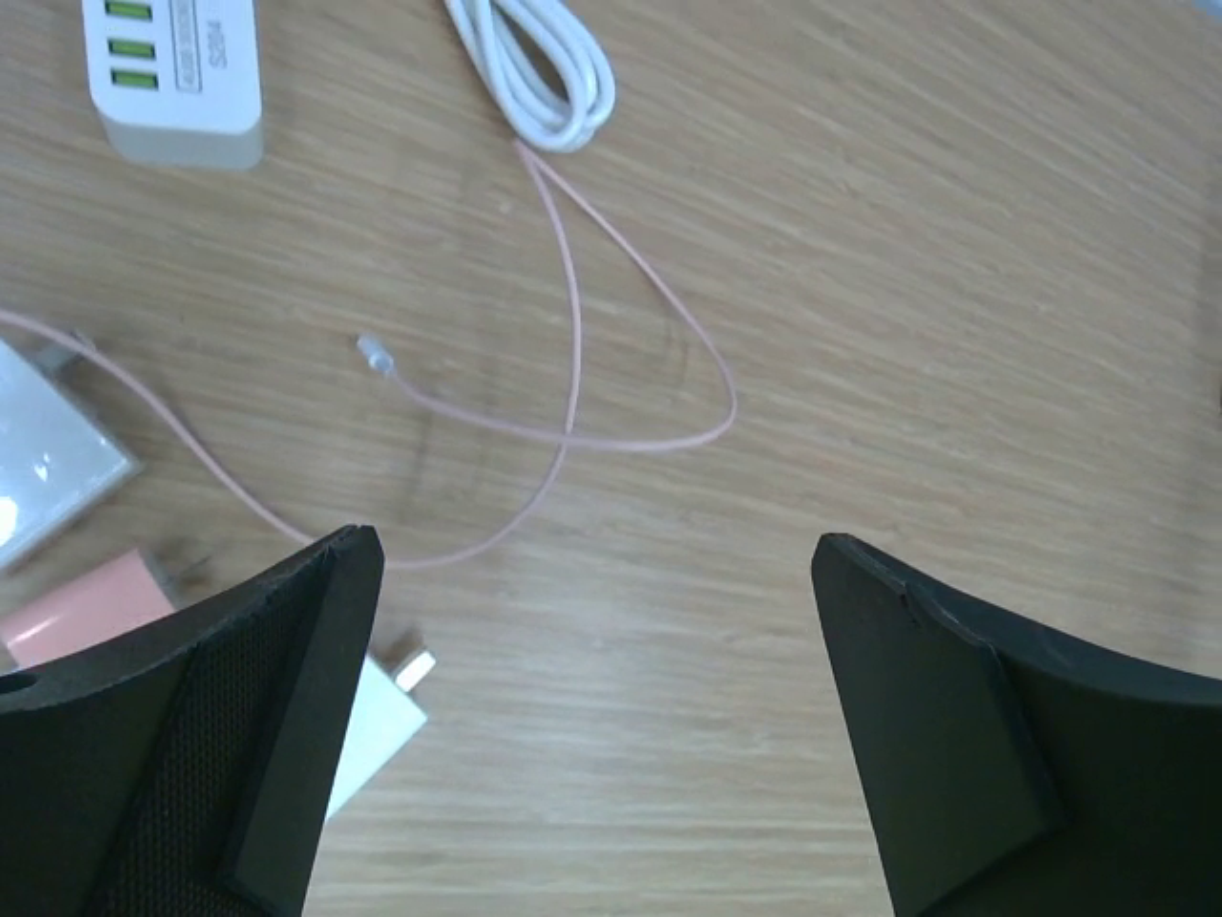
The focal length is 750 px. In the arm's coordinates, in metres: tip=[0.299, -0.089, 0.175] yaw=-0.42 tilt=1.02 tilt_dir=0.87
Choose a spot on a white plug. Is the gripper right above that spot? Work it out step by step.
White plug: pixel (172, 65)
Going straight down, the gripper lands at: (432, 540)
Offset right in the image ≈ -0.093 m
Offset up in the image ≈ 0.152 m
Image right, in the arm's axes = (cos(yaw), sin(yaw)) = (cos(-0.42), sin(-0.42)) = (0.913, -0.408)
Image up, in the arm's axes = (-sin(yaw), cos(yaw)) = (0.408, 0.913)
Move = offset right · image right + offset up · image up = -0.093 · (0.913, -0.408) + 0.152 · (0.408, 0.913) = (-0.023, 0.177) m
New position = tip + move = (0.299, -0.089) + (-0.023, 0.177) = (0.276, 0.088) m
Distance to move = √((-0.023)² + 0.177²) = 0.178 m
Lined up (within 0.02 m)? 0.178 ≥ 0.02, so no
